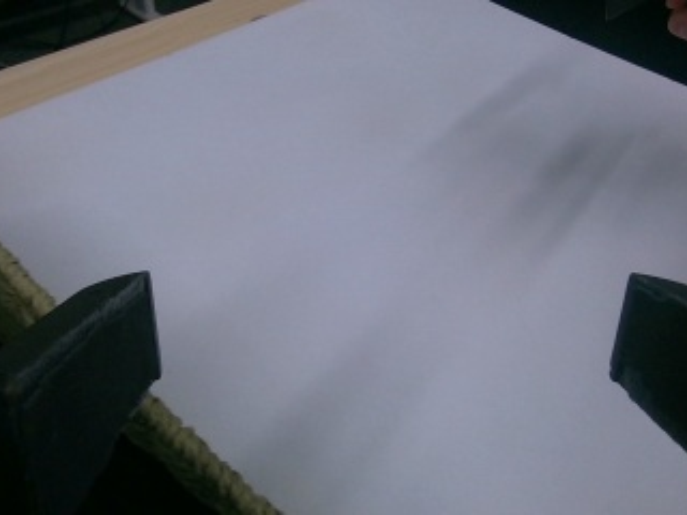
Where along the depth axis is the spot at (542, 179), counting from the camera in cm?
39.4 cm
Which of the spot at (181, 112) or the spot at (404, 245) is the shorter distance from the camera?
The spot at (404, 245)
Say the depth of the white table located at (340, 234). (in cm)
33.0 cm
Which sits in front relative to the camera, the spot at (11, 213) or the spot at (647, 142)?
The spot at (11, 213)
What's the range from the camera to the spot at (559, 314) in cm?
30.9 cm
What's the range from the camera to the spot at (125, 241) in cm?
30.5 cm
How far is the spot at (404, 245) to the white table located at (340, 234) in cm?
4.6 cm
